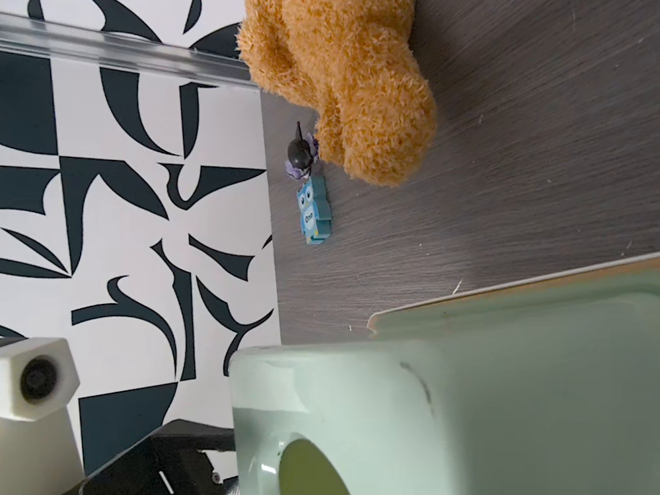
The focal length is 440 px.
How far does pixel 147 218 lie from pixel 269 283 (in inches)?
8.60

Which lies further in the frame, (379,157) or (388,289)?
(388,289)

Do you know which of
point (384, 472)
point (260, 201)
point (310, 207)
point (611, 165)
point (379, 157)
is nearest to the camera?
point (384, 472)

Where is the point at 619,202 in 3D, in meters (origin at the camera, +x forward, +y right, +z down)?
(0.236, 0.162, -0.023)

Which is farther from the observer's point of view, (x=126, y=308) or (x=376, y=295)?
(x=126, y=308)

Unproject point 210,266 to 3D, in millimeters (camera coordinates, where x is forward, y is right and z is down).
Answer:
(777, -198, 35)

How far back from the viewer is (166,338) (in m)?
0.734

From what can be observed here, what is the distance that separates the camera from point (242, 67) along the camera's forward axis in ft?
2.642

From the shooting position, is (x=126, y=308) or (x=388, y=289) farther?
(x=126, y=308)

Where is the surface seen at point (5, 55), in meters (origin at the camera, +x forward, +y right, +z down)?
(0.685, -0.438, -0.240)

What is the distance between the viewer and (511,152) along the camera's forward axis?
308 millimetres

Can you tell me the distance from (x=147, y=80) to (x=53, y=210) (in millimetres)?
236

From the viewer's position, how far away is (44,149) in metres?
0.694

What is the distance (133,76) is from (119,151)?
11.3cm

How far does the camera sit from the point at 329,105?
44.2cm

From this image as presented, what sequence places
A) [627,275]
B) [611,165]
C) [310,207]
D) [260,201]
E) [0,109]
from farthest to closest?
[260,201]
[0,109]
[310,207]
[611,165]
[627,275]

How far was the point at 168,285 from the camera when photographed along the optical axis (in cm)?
74.6

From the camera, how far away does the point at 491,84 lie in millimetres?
324

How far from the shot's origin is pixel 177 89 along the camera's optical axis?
784mm

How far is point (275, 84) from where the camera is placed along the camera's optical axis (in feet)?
1.565

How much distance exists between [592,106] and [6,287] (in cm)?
72.6

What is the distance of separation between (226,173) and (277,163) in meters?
0.127

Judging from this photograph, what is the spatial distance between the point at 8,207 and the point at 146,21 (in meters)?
0.308
